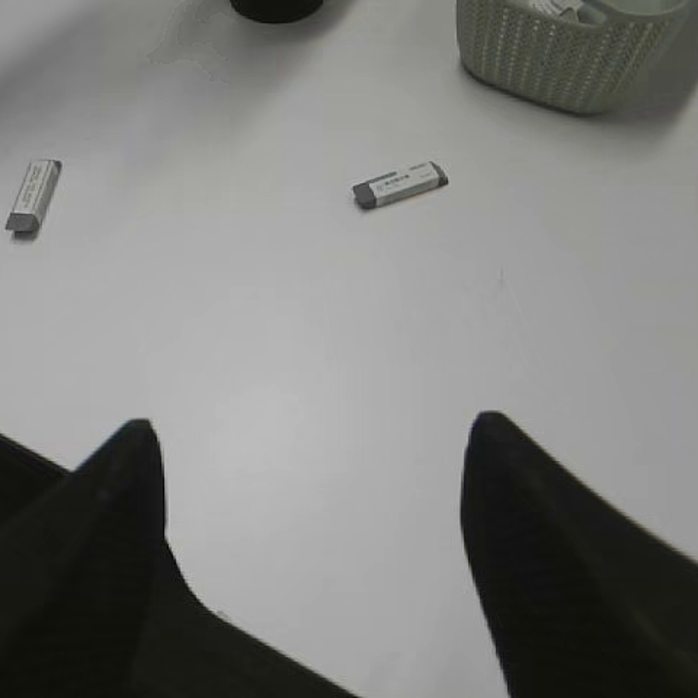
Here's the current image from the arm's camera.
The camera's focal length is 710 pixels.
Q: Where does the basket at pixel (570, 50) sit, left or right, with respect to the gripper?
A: right
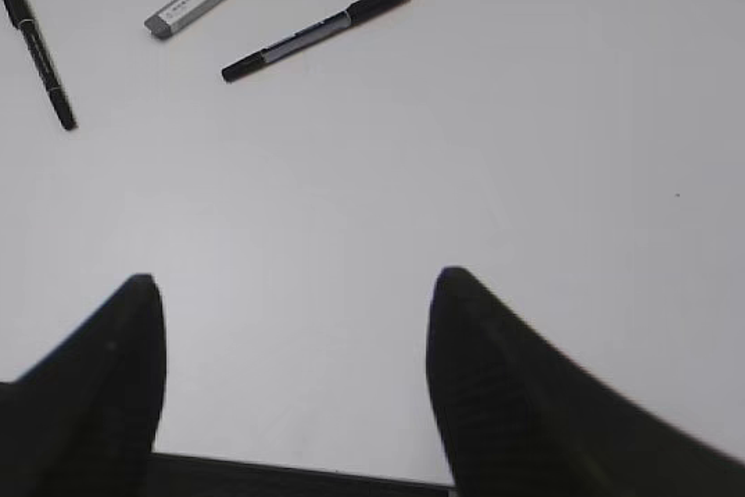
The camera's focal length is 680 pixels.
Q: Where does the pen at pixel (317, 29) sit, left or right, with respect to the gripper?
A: right
